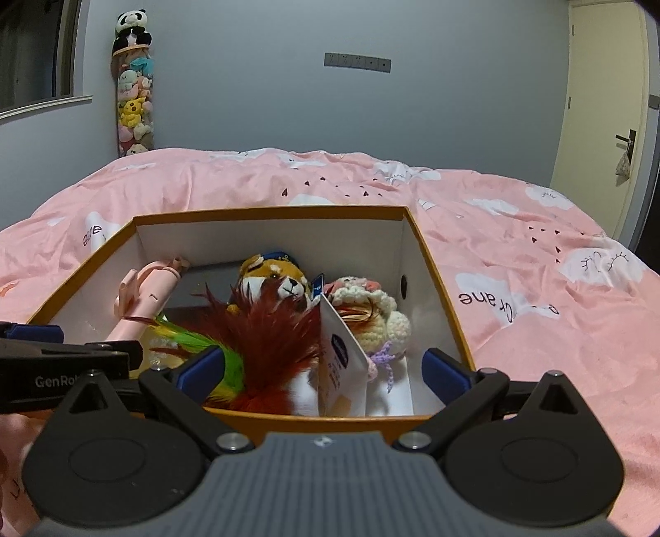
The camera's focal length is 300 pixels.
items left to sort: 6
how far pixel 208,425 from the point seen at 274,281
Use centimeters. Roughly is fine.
The segment joining pixel 208,425 and the point seen at 274,281 has a length of 21 cm.
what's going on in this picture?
a gripper is in front of an open box of small toys and other items, sitting on a pink patterned bedspread in a bedroom.
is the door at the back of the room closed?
yes, it looks closed.
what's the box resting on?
a pink patterned bedspread
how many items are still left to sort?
6 items
